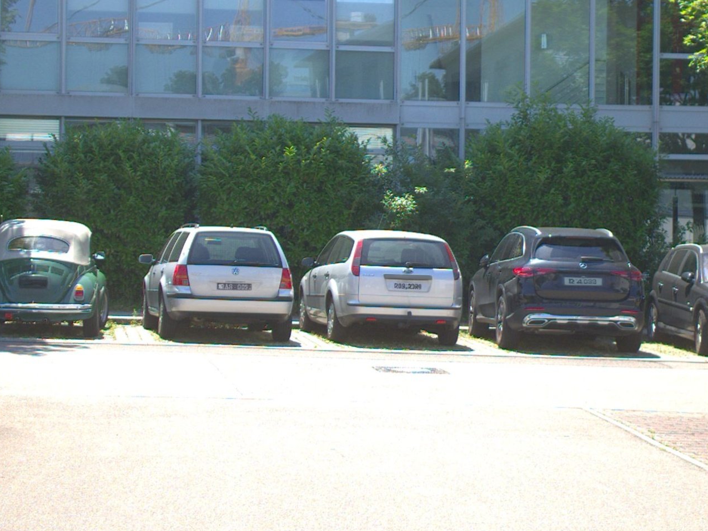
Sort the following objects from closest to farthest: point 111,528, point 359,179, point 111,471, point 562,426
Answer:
point 111,528 < point 111,471 < point 562,426 < point 359,179

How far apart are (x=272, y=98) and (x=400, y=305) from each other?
412 inches

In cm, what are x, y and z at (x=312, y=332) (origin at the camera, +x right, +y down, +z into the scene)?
(-59, 94, 2695)

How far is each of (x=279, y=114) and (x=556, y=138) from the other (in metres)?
5.74

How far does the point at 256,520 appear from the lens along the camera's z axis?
9965mm

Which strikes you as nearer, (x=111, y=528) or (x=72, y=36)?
(x=111, y=528)

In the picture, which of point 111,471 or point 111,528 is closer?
point 111,528

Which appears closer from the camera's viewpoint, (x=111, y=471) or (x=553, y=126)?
(x=111, y=471)

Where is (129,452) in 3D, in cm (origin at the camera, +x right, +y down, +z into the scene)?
(-150, 124, 1273)

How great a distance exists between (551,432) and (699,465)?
2.04 meters

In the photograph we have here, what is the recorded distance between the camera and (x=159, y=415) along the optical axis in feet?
48.8

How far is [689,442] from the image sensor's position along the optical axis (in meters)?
14.4

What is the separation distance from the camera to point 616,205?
30656 millimetres

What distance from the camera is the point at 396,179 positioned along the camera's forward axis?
30.9 metres

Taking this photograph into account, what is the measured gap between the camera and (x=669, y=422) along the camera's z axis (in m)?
15.9

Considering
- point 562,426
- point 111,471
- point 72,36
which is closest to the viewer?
point 111,471

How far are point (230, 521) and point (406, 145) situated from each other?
2142 centimetres

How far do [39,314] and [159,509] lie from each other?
13.6m

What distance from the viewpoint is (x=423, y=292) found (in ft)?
80.7

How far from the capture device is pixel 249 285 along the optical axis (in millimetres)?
24031

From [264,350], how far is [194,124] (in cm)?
1255

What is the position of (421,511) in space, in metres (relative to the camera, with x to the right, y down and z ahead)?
(0.37, 1.33, 10.36)

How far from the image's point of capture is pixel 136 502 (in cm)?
1060
